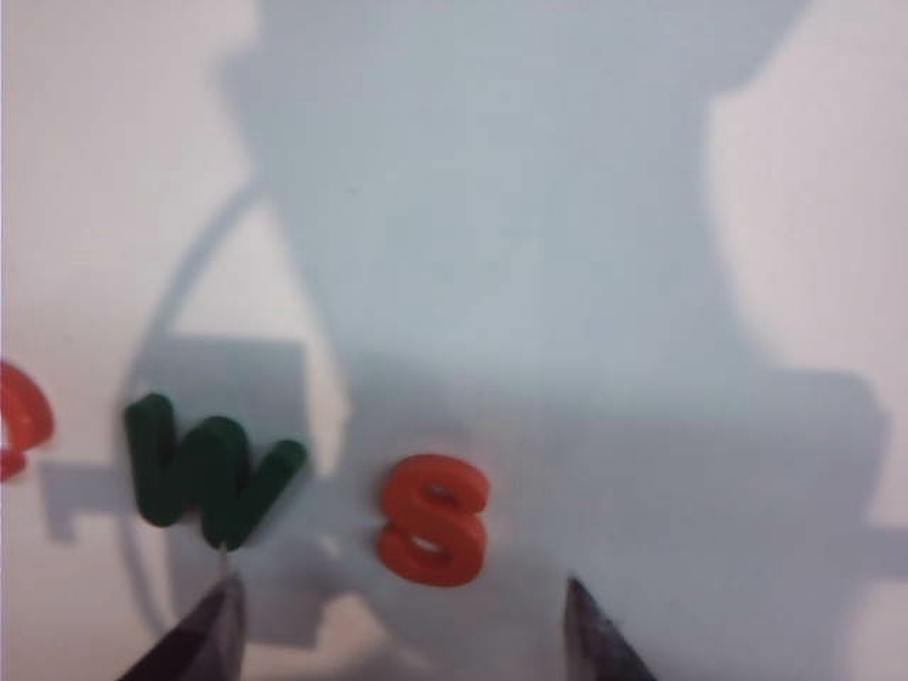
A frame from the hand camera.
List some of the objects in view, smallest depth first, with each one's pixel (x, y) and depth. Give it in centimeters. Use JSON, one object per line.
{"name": "red plastic letter", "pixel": [433, 535], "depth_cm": 11.9}
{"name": "dark green letter W", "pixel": [209, 470], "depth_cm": 12.0}
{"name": "red plastic letter", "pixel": [26, 412], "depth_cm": 12.4}

